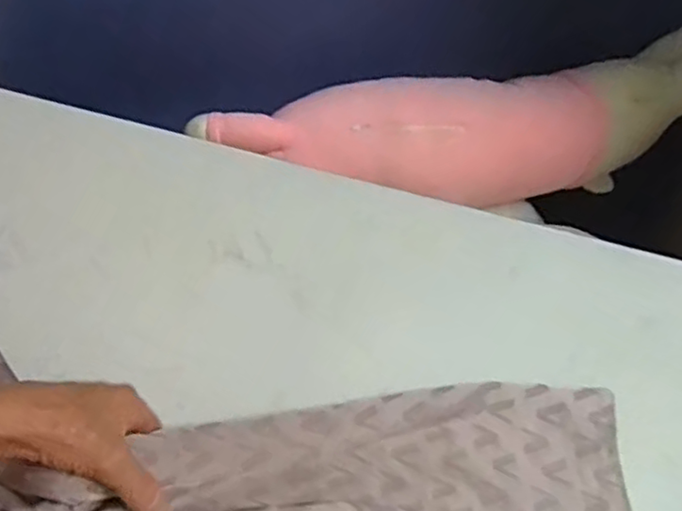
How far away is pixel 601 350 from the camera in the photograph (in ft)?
1.90

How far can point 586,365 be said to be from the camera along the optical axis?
56.6 cm

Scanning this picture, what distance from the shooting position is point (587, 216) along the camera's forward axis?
3.139ft

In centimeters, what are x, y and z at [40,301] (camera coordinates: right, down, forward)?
(-24.7, 3.8, 50.0)

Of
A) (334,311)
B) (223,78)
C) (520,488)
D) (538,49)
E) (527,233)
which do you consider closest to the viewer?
(520,488)

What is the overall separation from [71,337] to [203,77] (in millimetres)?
340

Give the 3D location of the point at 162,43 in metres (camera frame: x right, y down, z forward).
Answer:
(-0.184, -0.208, 0.675)

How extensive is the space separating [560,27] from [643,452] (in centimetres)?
46.1

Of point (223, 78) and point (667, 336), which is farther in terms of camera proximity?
point (223, 78)

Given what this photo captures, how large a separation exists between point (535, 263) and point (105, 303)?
37.0cm

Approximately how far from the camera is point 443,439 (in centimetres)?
49.7

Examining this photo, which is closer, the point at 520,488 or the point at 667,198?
the point at 520,488

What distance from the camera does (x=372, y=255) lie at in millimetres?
565

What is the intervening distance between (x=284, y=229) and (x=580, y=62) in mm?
447

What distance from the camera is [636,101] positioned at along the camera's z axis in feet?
2.53

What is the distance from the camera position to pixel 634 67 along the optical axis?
81.6cm

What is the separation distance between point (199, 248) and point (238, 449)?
0.19 metres

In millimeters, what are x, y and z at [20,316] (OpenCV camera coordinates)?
(-259, 49, 489)

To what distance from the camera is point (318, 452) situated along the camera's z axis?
0.45 meters

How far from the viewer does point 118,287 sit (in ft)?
1.72

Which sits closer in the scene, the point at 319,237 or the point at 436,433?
the point at 436,433

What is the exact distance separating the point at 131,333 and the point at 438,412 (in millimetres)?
253

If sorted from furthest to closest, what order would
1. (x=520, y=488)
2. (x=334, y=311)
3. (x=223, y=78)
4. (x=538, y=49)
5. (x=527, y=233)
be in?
(x=538, y=49), (x=223, y=78), (x=527, y=233), (x=334, y=311), (x=520, y=488)
